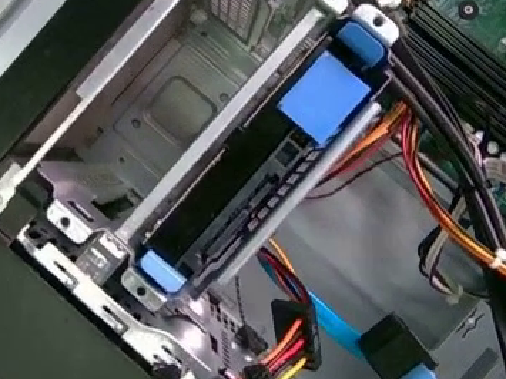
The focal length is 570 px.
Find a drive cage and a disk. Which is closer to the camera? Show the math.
Drive cage: at (151, 107), depth ≈ 35.2 cm
Disk: at (257, 175), depth ≈ 20.0 cm
Compare the depths: 20.0 < 35.2
Answer: disk
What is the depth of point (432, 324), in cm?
34.2
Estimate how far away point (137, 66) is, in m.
0.330
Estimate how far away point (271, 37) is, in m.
0.284
